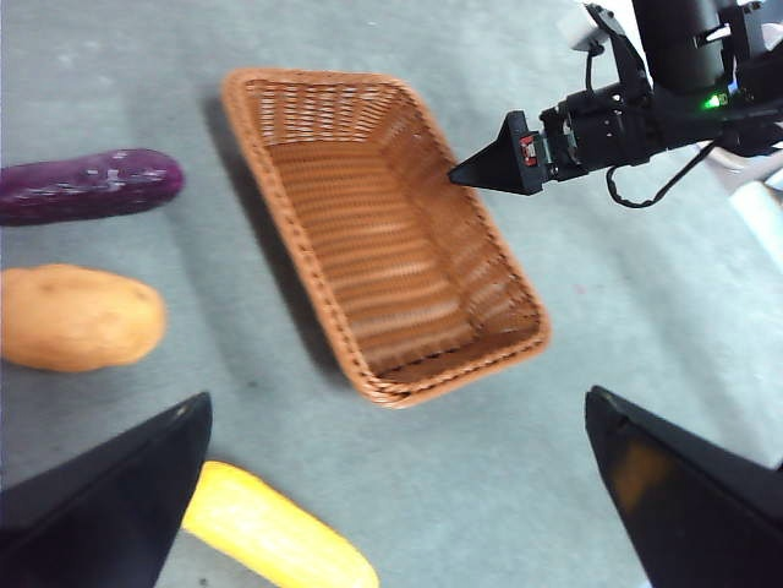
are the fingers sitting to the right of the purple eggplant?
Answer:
yes
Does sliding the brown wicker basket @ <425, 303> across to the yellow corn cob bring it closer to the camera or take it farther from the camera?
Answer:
closer
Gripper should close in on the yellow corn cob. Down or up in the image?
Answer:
down
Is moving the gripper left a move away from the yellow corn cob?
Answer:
no
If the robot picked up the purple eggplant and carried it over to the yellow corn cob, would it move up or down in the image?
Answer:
down
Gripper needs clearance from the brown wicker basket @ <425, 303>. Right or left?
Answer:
left
